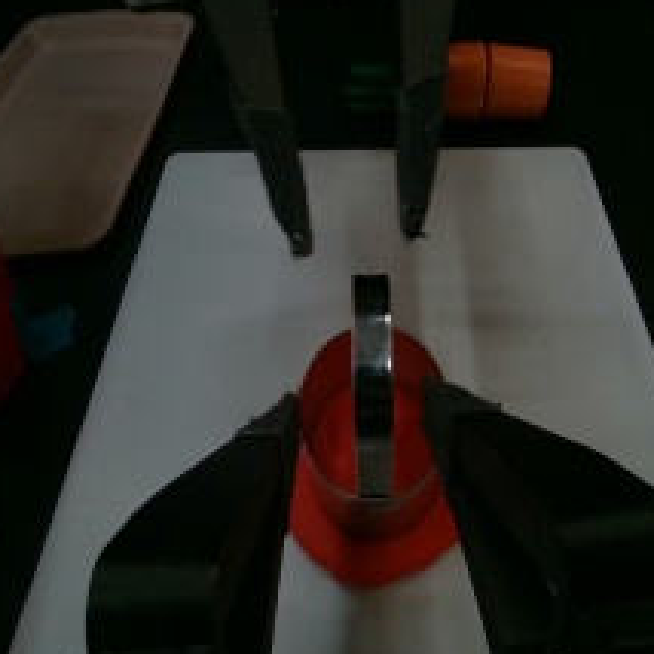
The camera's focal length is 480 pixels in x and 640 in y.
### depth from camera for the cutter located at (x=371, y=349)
Maybe 12.8 centimeters.

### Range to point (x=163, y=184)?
Looks like 30.1 centimeters.

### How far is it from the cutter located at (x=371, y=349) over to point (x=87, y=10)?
About 43.6 centimeters apart.

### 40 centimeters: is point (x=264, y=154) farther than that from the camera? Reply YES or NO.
NO

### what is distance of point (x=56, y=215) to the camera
29.3 centimeters.

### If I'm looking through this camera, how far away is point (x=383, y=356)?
It's about 12.7 centimeters away.

